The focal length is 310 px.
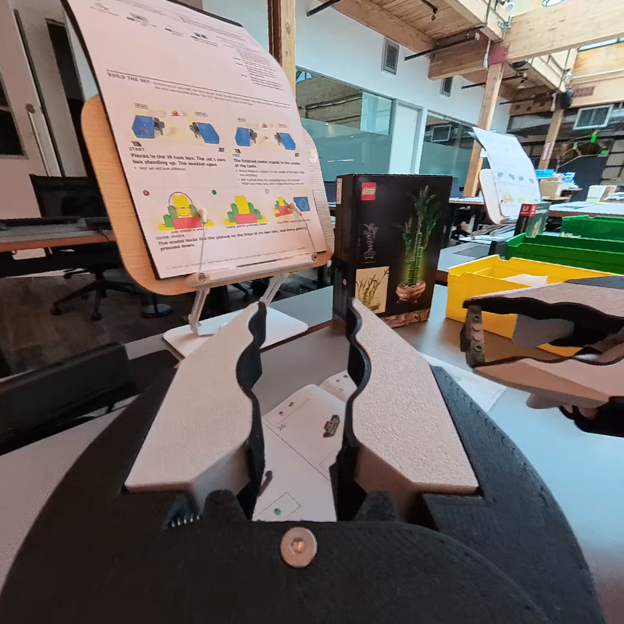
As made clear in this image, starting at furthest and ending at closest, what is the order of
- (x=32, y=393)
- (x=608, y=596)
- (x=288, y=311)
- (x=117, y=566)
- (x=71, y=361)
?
(x=288, y=311)
(x=71, y=361)
(x=32, y=393)
(x=608, y=596)
(x=117, y=566)

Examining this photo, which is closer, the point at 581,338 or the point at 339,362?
the point at 581,338

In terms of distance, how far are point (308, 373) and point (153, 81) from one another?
413 mm

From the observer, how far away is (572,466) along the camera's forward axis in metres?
0.30

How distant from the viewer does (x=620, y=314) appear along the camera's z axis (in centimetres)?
19.6

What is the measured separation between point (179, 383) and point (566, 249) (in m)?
0.90

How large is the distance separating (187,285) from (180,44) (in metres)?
0.32

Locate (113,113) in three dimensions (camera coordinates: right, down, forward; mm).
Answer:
(-221, -218, 357)

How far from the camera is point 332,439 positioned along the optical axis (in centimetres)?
31.6

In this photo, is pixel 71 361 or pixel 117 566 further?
pixel 71 361

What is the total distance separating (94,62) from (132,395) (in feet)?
1.24

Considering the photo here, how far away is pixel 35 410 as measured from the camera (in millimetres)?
326

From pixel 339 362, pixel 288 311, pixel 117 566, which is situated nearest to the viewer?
pixel 117 566

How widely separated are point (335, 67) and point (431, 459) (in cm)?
607.3

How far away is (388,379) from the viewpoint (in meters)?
0.09

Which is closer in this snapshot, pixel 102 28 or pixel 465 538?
pixel 465 538

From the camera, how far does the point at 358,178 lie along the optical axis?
0.47 meters

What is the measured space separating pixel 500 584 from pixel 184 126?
1.617 ft

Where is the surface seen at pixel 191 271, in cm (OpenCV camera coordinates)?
(-15.1, -4.8, 39.0)

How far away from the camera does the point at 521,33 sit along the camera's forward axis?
5.26 meters

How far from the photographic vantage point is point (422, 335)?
56.6cm

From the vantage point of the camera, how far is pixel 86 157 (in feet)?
11.58

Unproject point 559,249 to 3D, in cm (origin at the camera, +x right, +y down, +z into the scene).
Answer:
(56.7, -13.8, 72.9)
